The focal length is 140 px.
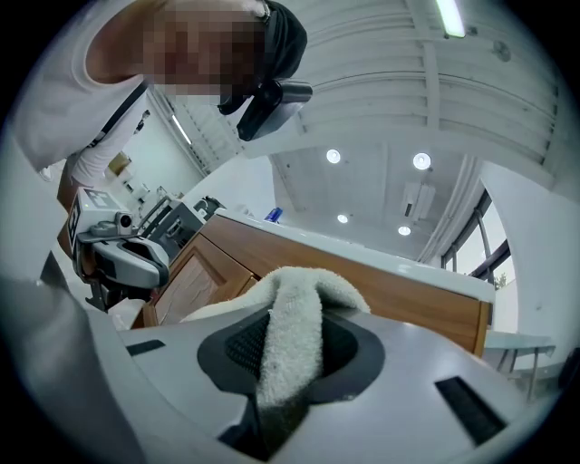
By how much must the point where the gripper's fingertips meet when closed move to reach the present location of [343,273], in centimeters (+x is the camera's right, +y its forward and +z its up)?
(6.7, 4.6, 0.6)

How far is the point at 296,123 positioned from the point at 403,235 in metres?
6.514

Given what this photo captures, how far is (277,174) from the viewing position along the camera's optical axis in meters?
7.602

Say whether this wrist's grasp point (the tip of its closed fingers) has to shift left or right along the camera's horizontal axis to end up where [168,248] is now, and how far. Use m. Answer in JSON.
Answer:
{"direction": "left", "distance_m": 0.931}

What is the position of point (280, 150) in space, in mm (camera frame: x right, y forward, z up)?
(-238, 2529, 1676)

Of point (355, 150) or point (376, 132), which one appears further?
point (355, 150)

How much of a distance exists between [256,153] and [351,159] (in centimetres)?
383.5

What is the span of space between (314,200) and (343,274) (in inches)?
313.79

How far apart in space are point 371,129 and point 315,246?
2.132 metres

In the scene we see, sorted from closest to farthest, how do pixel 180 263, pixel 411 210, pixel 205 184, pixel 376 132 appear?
pixel 180 263 < pixel 376 132 < pixel 205 184 < pixel 411 210

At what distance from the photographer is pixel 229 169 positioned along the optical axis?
3106 mm

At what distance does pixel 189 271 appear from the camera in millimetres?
271

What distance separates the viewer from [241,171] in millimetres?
3494

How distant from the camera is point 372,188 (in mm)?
5226

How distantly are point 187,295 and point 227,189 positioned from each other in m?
3.662

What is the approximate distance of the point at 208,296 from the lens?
7.92 inches

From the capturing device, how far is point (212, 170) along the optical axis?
492.0 centimetres

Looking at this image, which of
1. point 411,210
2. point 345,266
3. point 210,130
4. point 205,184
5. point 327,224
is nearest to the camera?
point 345,266

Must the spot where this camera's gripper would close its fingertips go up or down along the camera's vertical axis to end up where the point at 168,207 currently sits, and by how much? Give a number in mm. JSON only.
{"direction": "up", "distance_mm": 320}

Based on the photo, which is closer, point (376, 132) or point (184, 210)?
point (184, 210)

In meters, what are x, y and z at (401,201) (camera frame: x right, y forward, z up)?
(4.535, 4.752, 1.321)

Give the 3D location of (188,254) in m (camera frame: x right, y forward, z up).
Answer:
(-0.276, 0.313, -0.056)

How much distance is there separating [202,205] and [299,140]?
81.98 inches

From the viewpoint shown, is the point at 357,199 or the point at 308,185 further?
the point at 308,185

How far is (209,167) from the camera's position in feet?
15.810

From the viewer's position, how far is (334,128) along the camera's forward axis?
5.760ft

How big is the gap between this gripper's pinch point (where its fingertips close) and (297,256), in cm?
8.6
